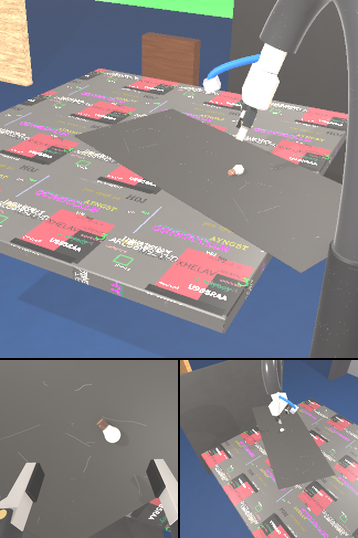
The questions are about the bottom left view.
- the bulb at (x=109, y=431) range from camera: 17.0cm
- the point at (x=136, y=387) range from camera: 16.0cm
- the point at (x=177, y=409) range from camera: 16.2cm
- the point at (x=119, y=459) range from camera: 20.7cm
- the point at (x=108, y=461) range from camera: 21.1cm
